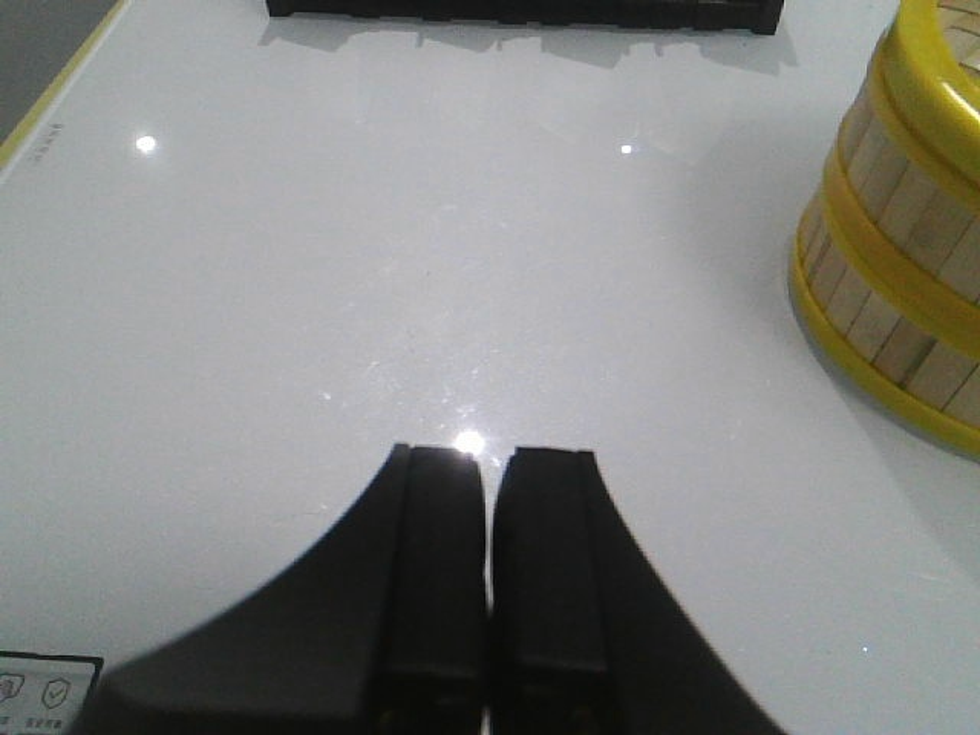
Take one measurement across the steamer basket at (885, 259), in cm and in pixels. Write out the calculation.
Real size ≈ 16.8 cm
Edge pixels: (885, 34), (885, 405)
Apparent size = 405 - 34 = 371 px
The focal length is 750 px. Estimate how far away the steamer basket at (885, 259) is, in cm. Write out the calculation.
Depth = focal length * real size / apparent size = 750 * 16.8 / 371 = 34.0 cm
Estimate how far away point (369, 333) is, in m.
0.394
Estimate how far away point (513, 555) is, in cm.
8.8
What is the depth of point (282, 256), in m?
0.430
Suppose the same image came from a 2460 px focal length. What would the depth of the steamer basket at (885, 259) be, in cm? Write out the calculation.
Depth = focal length * real size / apparent size = 2460 * 16.8 / 371 = 111.4 cm
